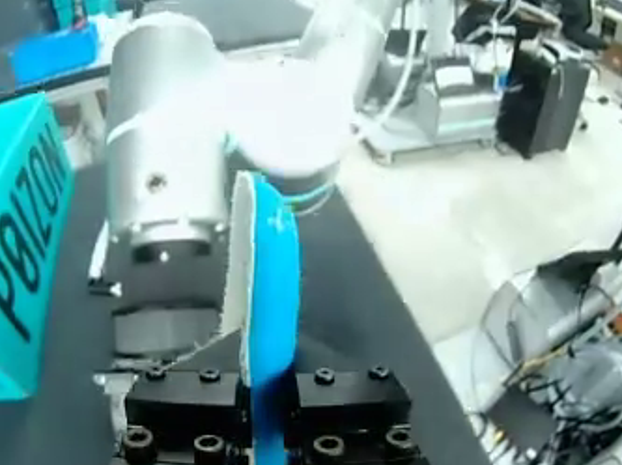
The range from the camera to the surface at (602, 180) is 1895 mm.
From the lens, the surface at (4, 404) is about 277 mm away.
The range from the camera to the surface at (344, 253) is 461 mm.
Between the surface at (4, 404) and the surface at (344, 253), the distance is 413 mm.
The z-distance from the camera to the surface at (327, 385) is 88 mm.
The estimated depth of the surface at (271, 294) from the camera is 98 mm.
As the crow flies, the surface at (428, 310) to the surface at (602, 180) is 1600 mm.
